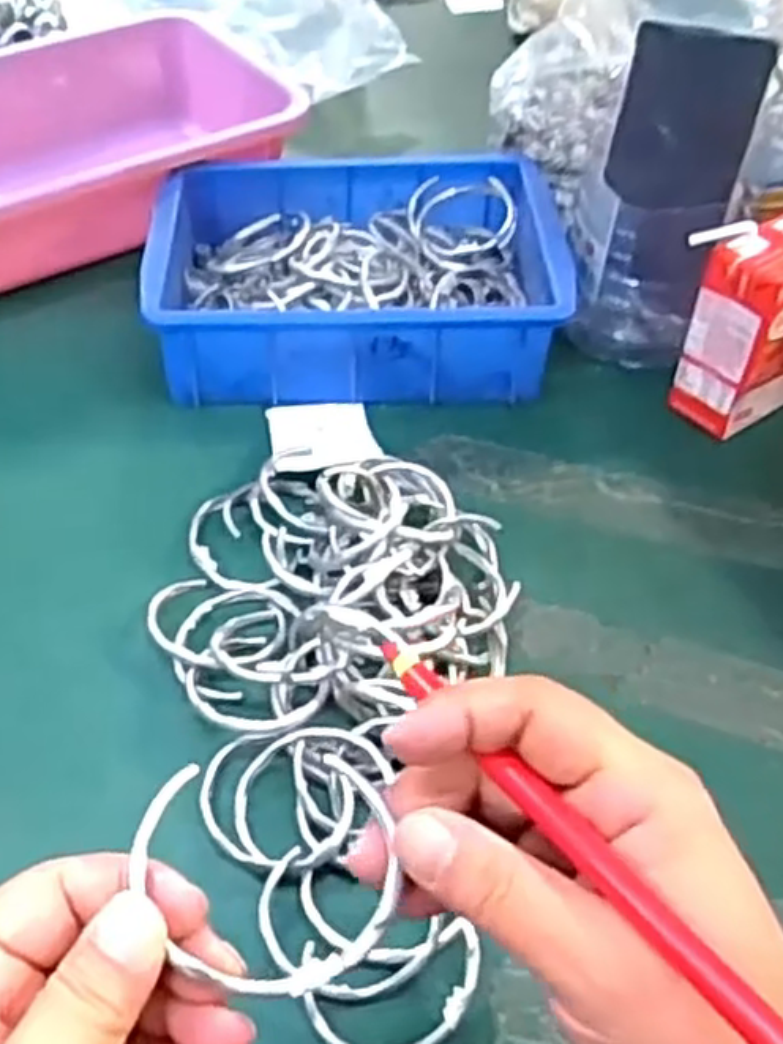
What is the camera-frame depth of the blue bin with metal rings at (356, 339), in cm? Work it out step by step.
Opposite edges: (138, 285), (574, 276)
True span across the view ≈ 27.3 cm
Span in pixels = √((574 - 138)² + (285 - 276)²) = 436 px
Focal length ≈ 1020 px
Distance from the camera = focal length · true span / span in pixels = 1020 · 27.3 / 436 = 63.9 cm
